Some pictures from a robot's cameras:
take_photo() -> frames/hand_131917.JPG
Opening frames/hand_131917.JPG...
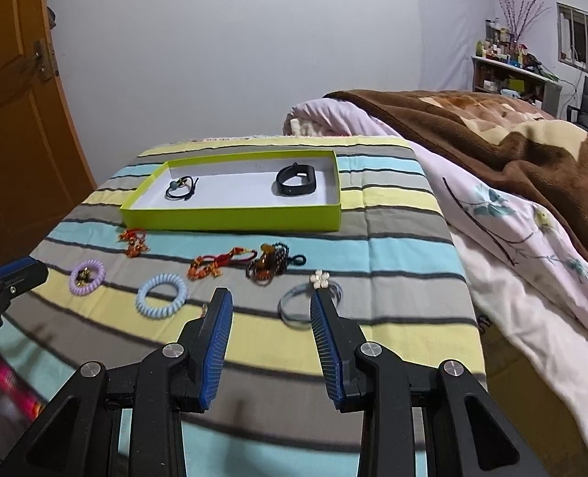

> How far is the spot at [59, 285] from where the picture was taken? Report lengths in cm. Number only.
25.4
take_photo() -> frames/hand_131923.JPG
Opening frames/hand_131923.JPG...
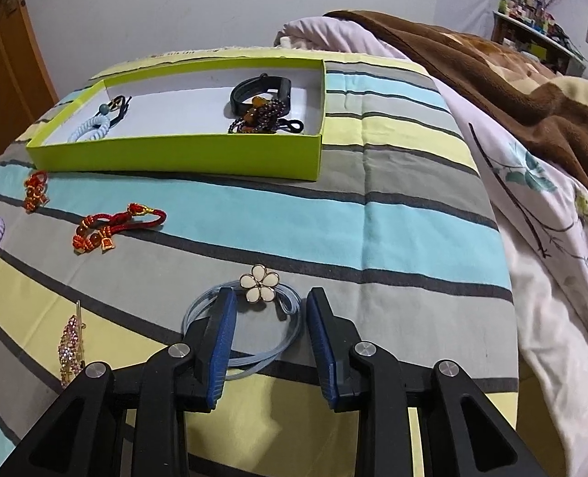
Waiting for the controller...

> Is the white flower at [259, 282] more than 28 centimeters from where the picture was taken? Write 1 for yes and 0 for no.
0
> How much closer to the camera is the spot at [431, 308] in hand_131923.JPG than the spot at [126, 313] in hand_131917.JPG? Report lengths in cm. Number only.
10.7
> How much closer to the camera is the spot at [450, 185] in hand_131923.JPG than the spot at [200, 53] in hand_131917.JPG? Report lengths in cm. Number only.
90.6
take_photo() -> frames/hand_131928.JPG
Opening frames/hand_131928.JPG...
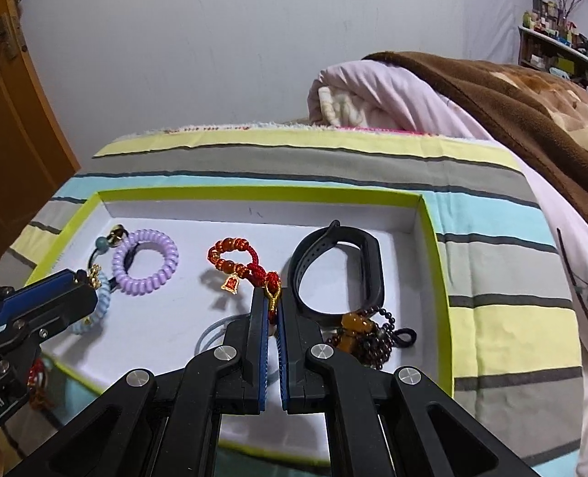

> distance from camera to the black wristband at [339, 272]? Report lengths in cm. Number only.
17.2
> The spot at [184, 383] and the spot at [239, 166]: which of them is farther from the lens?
spot at [239, 166]
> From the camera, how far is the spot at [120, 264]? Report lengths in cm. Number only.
17.5
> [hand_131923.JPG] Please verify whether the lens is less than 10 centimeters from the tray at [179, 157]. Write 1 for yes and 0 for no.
0
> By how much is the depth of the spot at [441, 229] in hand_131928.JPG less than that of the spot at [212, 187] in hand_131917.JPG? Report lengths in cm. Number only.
21.2
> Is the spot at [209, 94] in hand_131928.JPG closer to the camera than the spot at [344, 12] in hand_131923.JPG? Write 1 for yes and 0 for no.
0
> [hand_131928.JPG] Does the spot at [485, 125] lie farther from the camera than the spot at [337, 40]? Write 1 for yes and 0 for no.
0
